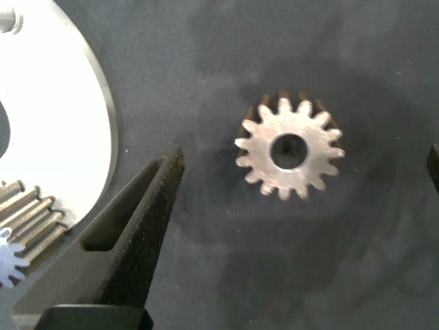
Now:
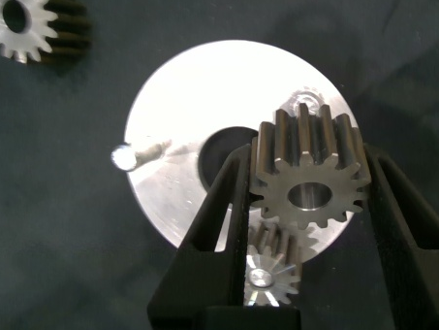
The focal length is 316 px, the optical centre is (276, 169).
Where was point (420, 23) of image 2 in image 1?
out of view
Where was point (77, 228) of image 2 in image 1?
out of view
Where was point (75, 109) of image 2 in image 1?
out of view
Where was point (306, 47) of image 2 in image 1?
out of view
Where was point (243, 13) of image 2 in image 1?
out of view
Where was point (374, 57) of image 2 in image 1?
out of view
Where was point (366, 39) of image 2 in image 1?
out of view
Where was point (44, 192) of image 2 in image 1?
out of view
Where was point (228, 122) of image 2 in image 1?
out of view
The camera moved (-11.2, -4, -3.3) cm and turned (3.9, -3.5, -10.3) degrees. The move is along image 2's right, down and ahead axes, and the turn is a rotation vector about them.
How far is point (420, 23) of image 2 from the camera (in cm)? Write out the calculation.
In image 1: out of view, so can't triangulate
Estimated depth ≈ 15.0 cm
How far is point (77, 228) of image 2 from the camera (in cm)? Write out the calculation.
In image 1: out of view, so can't triangulate
Estimated depth ≈ 21.4 cm
